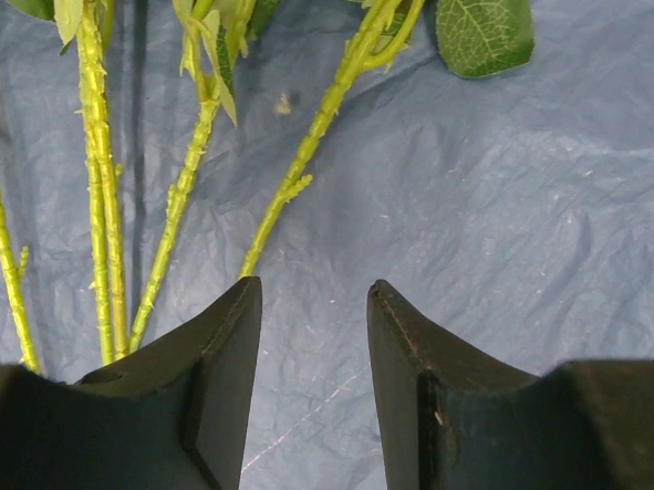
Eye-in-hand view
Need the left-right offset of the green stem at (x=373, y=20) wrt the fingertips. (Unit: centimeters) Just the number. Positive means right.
+2.0

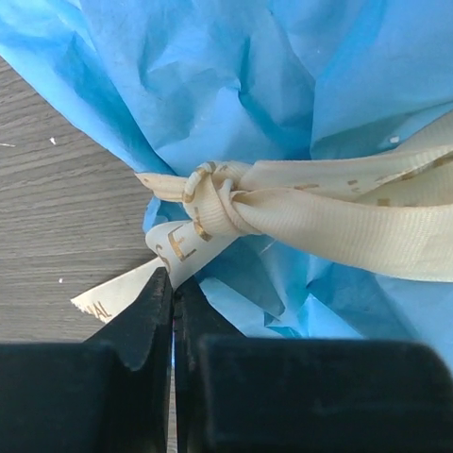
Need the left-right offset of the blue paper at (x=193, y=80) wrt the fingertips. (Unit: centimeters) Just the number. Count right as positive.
+0.7

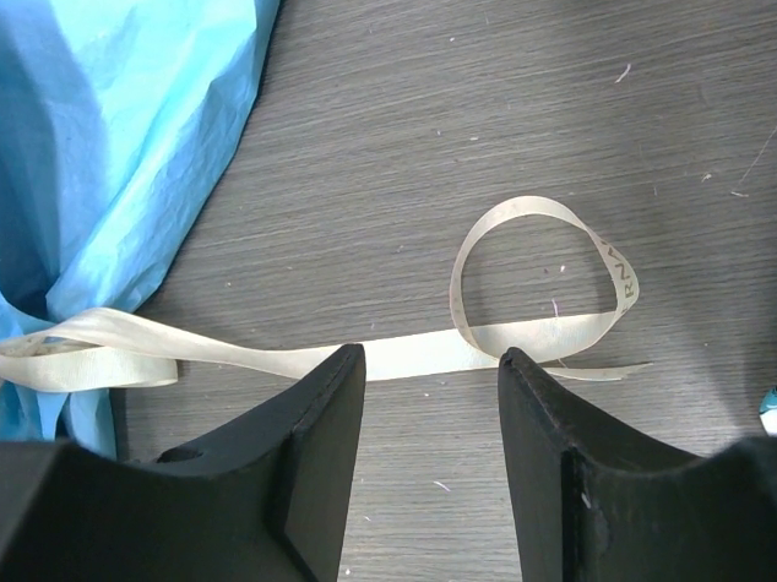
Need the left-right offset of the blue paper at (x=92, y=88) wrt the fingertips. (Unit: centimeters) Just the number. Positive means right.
-19.9

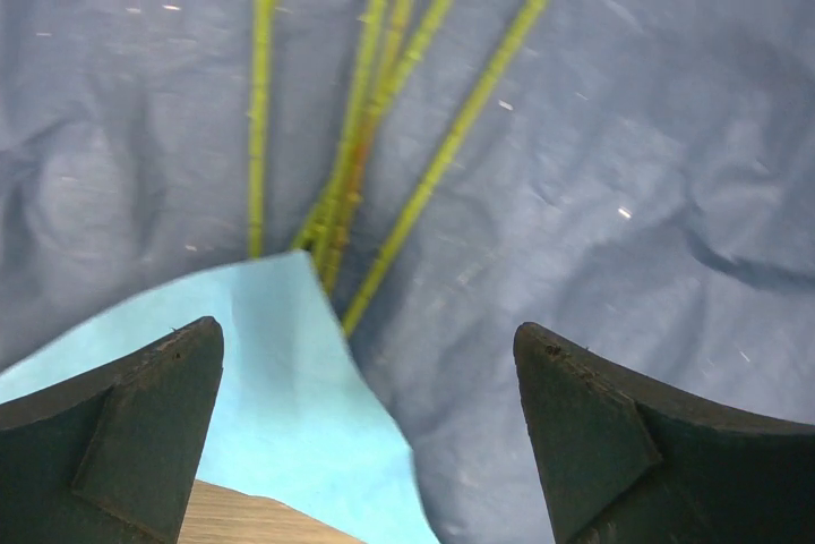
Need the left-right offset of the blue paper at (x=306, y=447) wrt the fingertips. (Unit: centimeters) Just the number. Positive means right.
-2.8

